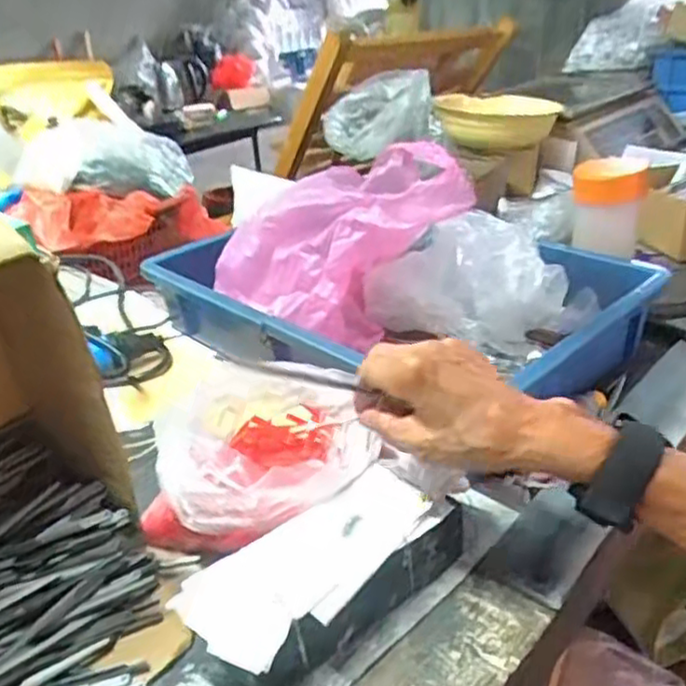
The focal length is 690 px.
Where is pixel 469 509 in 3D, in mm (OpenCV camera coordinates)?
(85, 112, 469)

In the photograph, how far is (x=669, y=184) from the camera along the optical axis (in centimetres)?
84.7

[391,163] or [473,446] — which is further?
[391,163]

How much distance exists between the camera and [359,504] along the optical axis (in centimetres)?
40.6

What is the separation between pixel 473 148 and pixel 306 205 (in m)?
0.504

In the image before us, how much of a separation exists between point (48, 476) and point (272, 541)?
0.174 m

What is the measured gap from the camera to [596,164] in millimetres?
713

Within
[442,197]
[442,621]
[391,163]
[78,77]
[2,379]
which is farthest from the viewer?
[78,77]

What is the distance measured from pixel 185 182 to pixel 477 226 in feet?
2.540

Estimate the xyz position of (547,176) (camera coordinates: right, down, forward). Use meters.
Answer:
(0.311, -0.253, 1.054)

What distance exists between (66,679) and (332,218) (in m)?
0.386

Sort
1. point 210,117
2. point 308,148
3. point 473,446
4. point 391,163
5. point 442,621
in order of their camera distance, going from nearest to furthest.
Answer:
1. point 473,446
2. point 442,621
3. point 391,163
4. point 308,148
5. point 210,117

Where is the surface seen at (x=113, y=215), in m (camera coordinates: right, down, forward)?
(-0.335, -0.186, 1.013)

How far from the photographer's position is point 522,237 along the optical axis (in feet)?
1.816

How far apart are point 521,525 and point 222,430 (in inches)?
8.22

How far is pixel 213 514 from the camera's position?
408mm

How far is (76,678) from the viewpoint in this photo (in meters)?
0.363

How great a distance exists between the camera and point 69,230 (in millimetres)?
959

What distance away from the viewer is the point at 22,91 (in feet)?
3.807

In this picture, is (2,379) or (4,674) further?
(2,379)

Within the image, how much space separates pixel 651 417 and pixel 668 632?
441 mm

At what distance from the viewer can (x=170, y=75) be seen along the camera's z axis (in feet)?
8.093

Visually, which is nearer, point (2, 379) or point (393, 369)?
point (393, 369)
